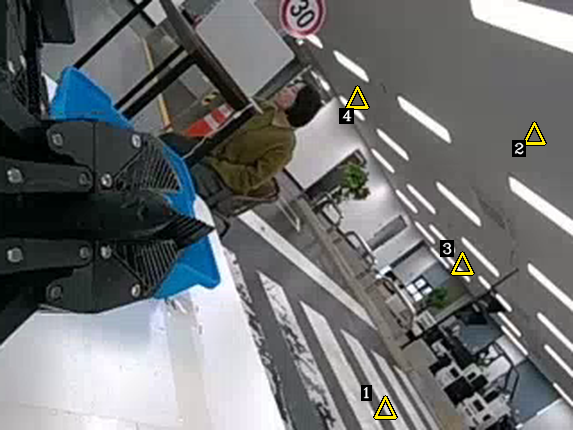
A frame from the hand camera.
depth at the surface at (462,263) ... 7.33 m
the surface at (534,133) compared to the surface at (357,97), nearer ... the surface at (534,133)
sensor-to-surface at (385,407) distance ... 3.93 m
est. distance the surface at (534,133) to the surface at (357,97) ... 3.92 m
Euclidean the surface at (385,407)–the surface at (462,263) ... 4.28 m
